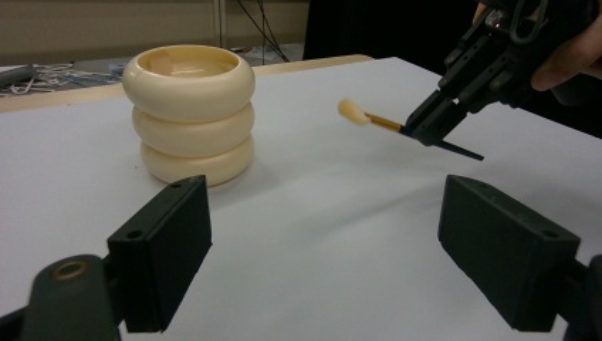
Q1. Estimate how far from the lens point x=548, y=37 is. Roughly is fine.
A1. 19 centimetres.

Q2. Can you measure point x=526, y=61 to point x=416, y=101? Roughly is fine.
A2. 29 centimetres.

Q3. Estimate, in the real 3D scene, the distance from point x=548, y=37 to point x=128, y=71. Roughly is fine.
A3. 29 centimetres.

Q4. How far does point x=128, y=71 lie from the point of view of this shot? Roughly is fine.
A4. 23 centimetres.

